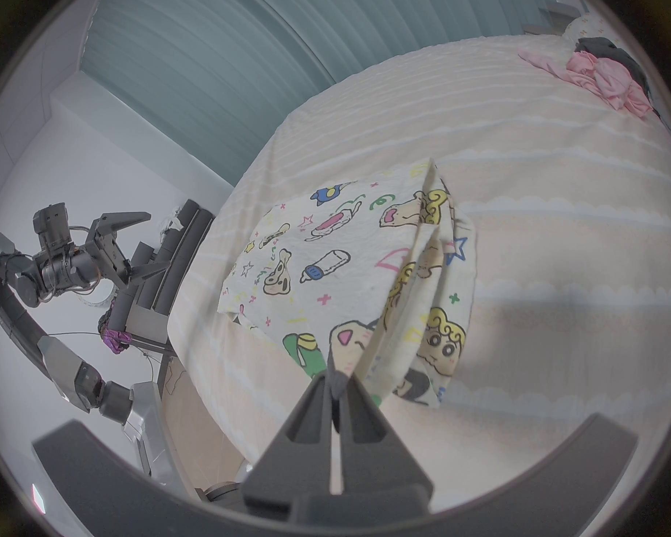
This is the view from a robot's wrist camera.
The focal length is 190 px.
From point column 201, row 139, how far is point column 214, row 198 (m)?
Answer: 0.663 m or so.
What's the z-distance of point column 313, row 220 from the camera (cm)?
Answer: About 19.6 cm.
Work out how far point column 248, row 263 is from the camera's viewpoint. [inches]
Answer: Maybe 8.8 in.
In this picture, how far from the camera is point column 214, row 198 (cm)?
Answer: It's 182.6 cm away.
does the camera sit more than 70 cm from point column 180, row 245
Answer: Yes.
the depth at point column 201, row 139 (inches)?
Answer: Somewhere near 55.1 in.
